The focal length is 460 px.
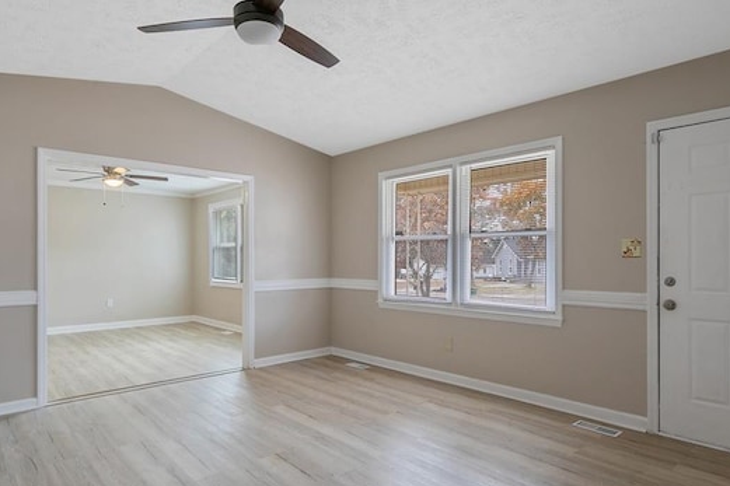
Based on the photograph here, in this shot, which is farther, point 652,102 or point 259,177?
point 259,177

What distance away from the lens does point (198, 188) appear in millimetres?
8017

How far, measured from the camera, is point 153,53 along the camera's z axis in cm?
370

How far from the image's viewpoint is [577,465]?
268 centimetres

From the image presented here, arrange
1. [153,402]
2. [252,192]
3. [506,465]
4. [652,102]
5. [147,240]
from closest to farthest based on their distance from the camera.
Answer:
[506,465], [652,102], [153,402], [252,192], [147,240]

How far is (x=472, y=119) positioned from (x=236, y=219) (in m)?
4.77

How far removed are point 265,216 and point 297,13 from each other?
261 cm

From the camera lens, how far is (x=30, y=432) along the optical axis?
3.25m

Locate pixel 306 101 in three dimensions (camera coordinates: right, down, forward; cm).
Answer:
(-57, -136, 443)

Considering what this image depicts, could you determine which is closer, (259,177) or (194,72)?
(194,72)

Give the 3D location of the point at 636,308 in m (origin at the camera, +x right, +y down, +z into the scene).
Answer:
(1.96, 0.48, 3.26)

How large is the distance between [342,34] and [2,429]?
3775mm

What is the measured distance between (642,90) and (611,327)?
1731mm

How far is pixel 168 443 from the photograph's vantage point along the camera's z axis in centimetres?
304

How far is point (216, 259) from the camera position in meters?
8.12

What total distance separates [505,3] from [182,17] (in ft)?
6.91

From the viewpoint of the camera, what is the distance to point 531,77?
3514 mm

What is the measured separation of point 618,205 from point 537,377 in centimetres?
153

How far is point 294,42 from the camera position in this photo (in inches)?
105

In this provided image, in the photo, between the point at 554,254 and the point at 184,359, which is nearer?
the point at 554,254

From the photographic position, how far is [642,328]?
323 centimetres

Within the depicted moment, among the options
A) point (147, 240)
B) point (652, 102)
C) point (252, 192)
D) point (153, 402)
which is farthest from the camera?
point (147, 240)

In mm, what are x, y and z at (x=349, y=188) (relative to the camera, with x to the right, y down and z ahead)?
(-192, -671, 5643)
